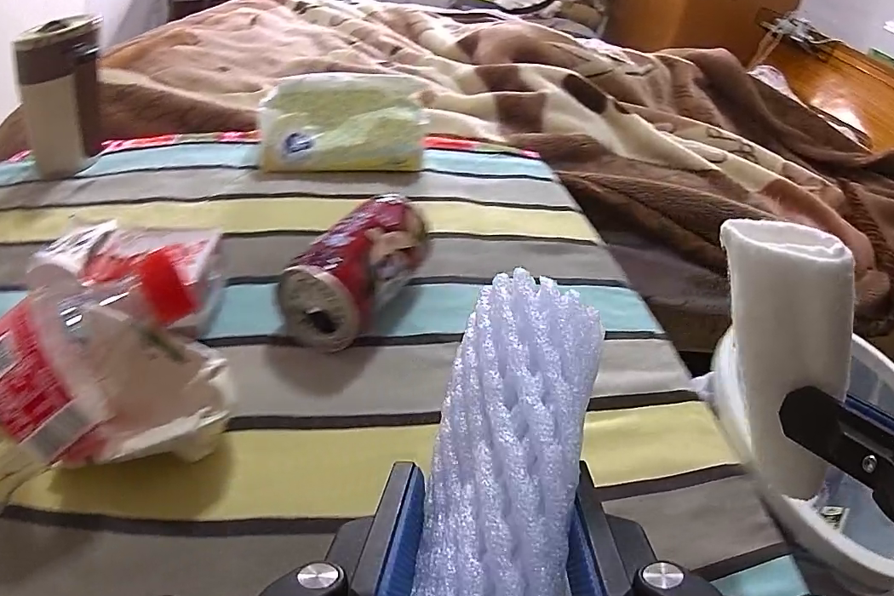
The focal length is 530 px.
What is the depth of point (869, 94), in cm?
125.3
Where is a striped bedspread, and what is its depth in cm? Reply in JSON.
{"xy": [295, 477], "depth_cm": 19.9}
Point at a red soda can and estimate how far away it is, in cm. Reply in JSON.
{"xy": [355, 285], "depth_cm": 23.3}
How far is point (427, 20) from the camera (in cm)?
108.1
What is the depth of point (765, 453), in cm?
17.0
